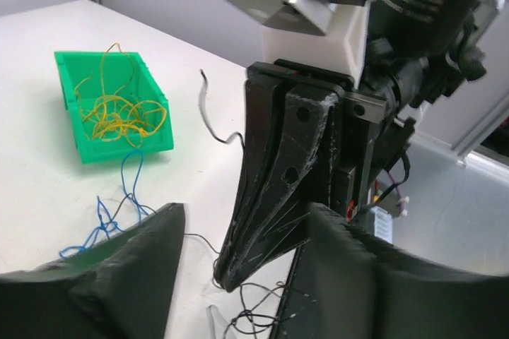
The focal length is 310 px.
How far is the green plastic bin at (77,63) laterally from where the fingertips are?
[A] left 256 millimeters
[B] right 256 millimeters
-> [A]
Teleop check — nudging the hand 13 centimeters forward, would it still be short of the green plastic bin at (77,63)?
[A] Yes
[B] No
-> [A]
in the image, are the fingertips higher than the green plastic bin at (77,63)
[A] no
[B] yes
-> [A]
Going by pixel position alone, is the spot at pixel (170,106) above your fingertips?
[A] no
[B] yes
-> [B]
